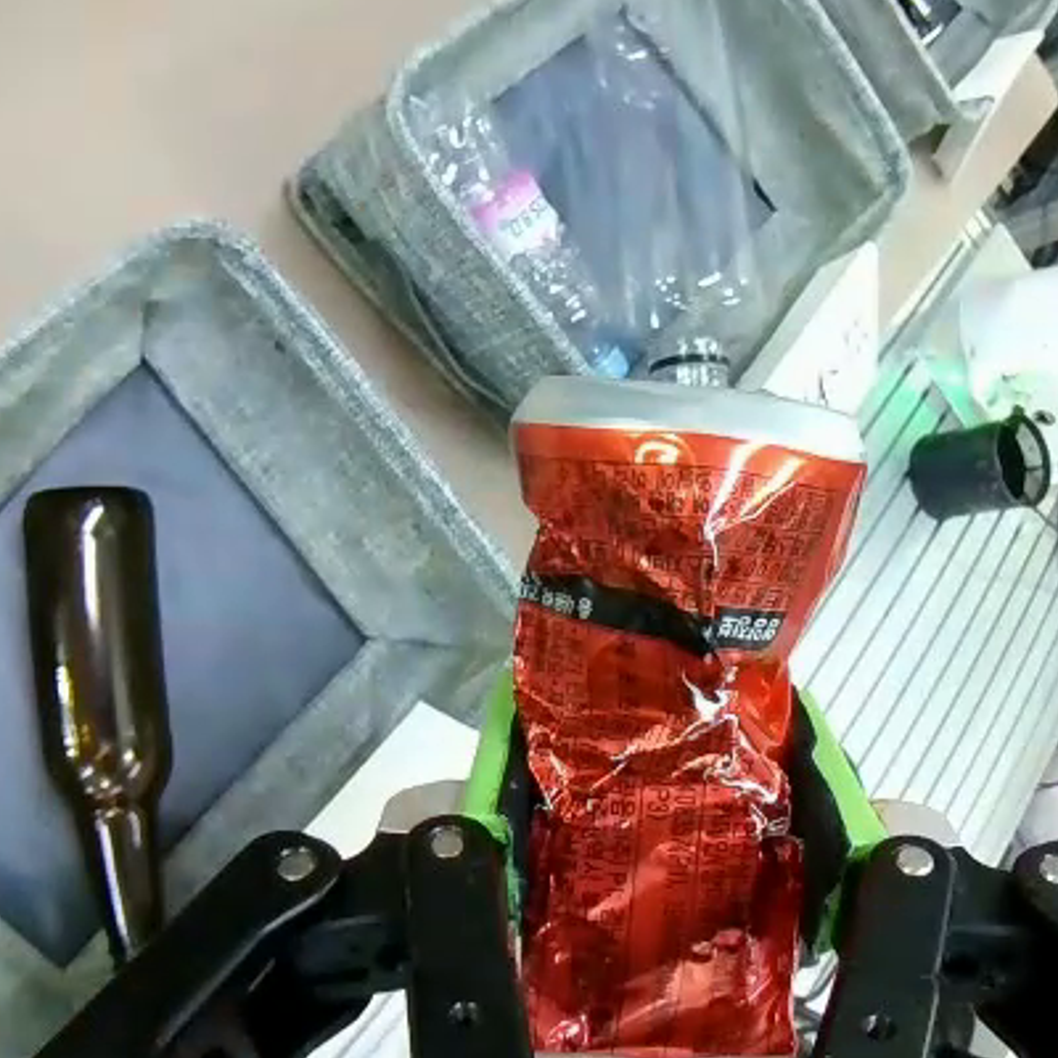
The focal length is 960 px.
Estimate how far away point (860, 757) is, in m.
0.746
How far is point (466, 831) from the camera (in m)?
0.109
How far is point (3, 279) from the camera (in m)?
0.361
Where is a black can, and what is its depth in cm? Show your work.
Location: (990, 466)
Endpoints: (973, 427), (985, 509)
Size in the image = √((985 - 973)² + (509 - 427)²) = 83 px
True size ≈ 7.1 cm
Distance = focal length × true size / size in the image = 960 × 7.1 / 83 = 82.1 cm
